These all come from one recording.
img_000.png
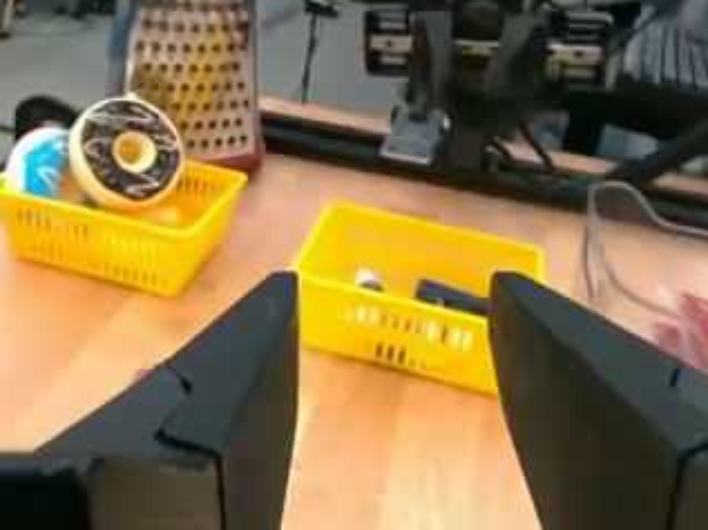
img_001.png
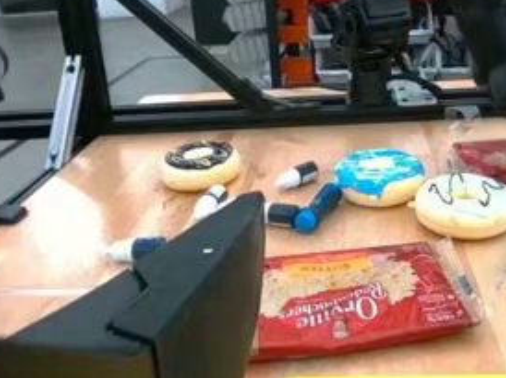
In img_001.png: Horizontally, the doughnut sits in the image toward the right.
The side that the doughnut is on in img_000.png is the left.
